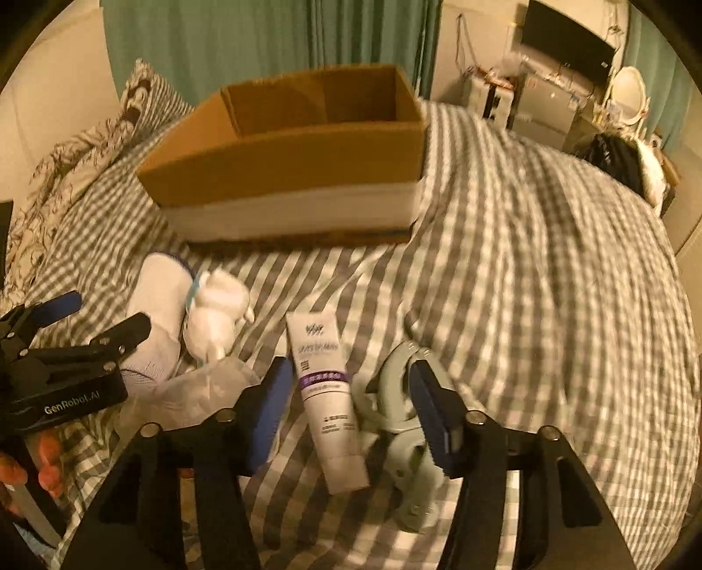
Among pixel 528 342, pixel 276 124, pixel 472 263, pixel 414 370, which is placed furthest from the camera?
pixel 276 124

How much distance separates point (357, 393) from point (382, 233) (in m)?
0.126

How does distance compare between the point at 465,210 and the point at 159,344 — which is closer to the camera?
the point at 159,344

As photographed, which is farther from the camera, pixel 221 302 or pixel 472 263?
pixel 472 263

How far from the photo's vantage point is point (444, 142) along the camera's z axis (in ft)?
1.039

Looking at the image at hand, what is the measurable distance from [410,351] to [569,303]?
0.551 ft

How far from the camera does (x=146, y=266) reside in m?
0.177

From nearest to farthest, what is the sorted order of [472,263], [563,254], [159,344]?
[159,344], [472,263], [563,254]

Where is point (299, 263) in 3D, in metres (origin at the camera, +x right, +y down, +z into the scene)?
(-0.043, -0.026, 0.224)

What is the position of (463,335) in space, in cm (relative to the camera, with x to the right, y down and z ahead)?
(8.1, 2.9, 18.2)

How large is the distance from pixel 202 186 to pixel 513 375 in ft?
0.866

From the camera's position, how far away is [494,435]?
0.212 ft

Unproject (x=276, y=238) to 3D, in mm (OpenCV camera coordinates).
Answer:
(-62, -46, 216)

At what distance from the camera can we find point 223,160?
14.5 centimetres

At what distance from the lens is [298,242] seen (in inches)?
8.74

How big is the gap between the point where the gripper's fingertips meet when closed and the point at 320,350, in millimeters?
31

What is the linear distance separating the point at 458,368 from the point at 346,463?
107mm

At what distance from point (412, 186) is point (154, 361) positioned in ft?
0.677

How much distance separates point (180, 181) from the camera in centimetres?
15.5

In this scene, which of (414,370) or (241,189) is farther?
(241,189)

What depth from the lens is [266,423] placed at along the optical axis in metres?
0.081

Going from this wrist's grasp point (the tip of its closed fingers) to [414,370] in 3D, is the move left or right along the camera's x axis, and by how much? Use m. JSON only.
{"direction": "right", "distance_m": 0.026}

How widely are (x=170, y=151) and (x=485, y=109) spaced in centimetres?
167.2

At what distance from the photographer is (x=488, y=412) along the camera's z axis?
158mm

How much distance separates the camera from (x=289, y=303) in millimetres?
197

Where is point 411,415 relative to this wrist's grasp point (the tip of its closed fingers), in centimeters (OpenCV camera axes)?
(3.3, 3.2, 1.2)

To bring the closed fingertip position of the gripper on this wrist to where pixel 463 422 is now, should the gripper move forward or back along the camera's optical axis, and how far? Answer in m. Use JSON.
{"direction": "back", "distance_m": 0.056}
